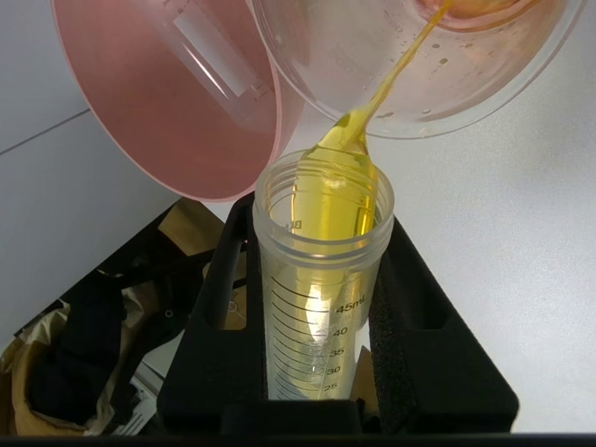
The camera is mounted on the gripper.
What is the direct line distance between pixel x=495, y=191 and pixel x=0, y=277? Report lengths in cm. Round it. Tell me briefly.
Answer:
Just about 53 cm.
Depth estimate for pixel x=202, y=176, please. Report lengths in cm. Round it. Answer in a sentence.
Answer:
That's 25 cm.
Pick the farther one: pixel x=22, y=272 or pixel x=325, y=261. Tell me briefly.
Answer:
Pixel x=22, y=272, I'd say.
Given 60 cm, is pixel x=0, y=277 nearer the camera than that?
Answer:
yes
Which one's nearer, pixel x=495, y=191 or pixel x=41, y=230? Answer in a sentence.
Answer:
Pixel x=495, y=191 is nearer.
